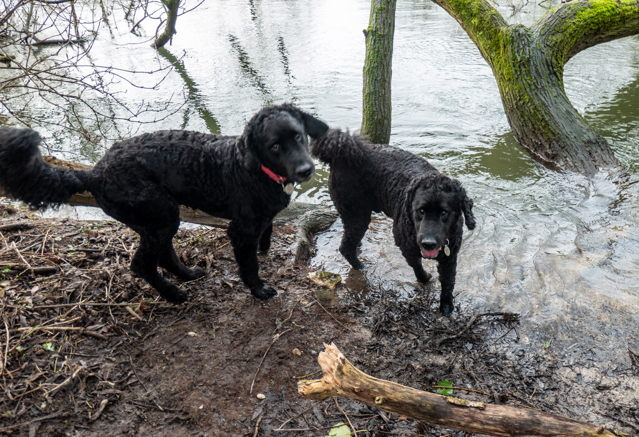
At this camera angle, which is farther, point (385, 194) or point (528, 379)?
point (385, 194)

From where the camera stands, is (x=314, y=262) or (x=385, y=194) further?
(x=314, y=262)

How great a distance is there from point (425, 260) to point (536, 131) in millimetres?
3736

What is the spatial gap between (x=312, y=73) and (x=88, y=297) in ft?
29.0

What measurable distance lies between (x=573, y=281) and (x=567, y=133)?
11.1ft

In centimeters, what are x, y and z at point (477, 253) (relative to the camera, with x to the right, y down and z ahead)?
(195, 43, 500)

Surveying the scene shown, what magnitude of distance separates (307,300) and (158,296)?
4.73ft

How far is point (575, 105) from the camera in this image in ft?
27.8

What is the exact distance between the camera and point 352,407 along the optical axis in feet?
9.68

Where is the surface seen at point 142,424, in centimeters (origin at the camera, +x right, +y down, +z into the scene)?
(-117, 136, 266)

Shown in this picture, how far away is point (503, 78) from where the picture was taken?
23.6 feet

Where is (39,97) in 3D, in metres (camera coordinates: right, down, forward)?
(-7.21, -3.11, 10.36)

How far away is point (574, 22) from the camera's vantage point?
285 inches

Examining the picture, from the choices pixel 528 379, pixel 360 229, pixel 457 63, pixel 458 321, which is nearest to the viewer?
pixel 528 379

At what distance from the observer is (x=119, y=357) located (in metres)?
3.16

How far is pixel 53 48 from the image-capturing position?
14.7 meters

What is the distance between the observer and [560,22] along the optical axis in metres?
7.21

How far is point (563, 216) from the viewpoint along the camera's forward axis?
5.52 metres

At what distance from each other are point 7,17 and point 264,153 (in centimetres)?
279

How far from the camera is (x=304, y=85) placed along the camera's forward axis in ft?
33.7

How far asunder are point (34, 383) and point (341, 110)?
7.38m

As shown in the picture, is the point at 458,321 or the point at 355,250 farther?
the point at 355,250

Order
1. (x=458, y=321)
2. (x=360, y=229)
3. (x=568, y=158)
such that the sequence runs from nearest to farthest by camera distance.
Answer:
(x=458, y=321), (x=360, y=229), (x=568, y=158)
